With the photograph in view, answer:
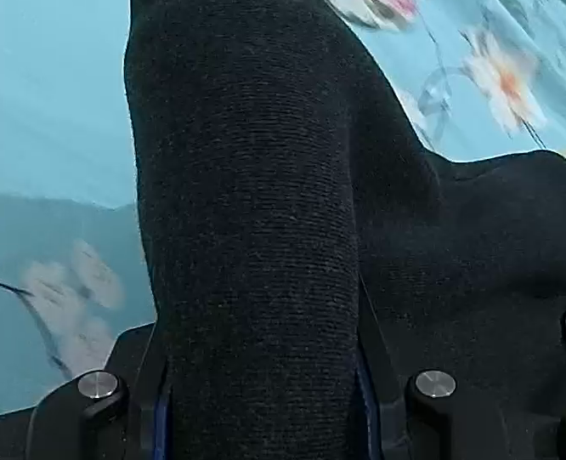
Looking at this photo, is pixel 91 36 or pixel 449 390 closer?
pixel 449 390

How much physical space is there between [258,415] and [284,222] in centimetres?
3.5

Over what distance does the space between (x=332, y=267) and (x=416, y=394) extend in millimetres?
28

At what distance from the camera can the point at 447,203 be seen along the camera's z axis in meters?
0.168

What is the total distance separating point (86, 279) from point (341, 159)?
137 millimetres

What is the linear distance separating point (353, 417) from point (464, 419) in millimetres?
21

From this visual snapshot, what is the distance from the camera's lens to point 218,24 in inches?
4.08

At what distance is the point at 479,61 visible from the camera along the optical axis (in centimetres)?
45.3

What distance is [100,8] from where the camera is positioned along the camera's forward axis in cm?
25.1

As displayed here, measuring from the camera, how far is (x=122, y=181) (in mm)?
226

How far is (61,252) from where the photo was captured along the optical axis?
20.2 cm

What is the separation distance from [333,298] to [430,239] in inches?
2.84

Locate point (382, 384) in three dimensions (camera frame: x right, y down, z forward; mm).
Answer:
(18, 28, 91)

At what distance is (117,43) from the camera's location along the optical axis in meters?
0.249

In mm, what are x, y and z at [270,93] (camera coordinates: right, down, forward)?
(-2, -27, 103)

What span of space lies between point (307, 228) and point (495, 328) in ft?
0.352

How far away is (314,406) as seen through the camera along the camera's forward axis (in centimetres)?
8.8

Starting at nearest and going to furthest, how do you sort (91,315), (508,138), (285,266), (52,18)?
1. (285,266)
2. (91,315)
3. (52,18)
4. (508,138)

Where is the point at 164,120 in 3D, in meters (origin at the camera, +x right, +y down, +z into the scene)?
(-0.024, -0.022, 0.102)

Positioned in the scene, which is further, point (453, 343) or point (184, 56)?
point (453, 343)

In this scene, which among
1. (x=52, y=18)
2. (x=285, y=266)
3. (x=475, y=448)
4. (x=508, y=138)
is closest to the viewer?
(x=475, y=448)

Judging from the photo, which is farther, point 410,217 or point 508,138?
point 508,138

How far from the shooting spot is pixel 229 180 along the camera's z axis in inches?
3.85
